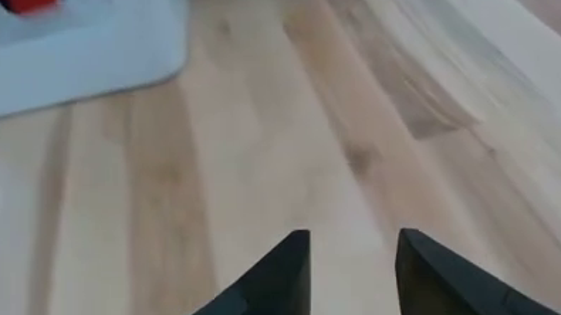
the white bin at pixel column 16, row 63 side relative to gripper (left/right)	left
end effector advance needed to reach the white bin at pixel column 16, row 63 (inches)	9.5
